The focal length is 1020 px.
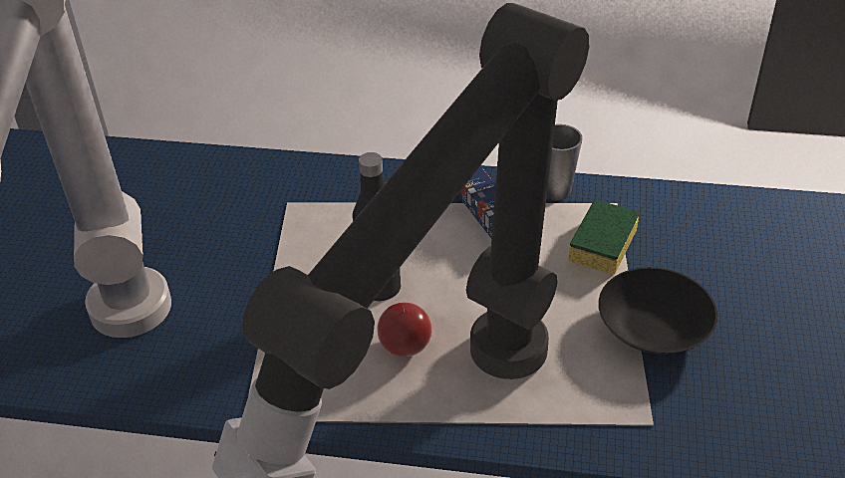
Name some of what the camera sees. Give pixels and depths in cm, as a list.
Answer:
- sponge (604, 236): 146.9 cm
- bowl (658, 310): 140.4 cm

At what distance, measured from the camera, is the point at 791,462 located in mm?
1224

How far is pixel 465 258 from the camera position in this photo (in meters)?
1.495

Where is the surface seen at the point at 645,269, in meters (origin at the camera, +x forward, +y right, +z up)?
(1.420, 0.311, -0.043)

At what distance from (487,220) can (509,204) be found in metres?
0.354

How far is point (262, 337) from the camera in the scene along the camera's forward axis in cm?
87.8

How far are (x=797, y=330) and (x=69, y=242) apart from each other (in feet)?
3.504

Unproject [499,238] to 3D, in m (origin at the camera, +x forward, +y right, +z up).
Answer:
(1.202, 0.091, 0.001)

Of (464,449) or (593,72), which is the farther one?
(593,72)

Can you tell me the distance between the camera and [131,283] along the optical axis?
136.9 cm

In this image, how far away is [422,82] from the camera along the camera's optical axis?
2.897m

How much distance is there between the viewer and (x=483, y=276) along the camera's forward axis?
4.117 feet

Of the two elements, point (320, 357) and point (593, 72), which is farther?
point (593, 72)

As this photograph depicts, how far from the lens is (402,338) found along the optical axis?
1314 millimetres

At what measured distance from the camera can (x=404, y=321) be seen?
4.322ft

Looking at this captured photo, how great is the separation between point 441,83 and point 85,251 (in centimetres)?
173.3

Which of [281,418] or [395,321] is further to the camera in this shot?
[395,321]

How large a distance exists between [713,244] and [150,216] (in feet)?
2.827
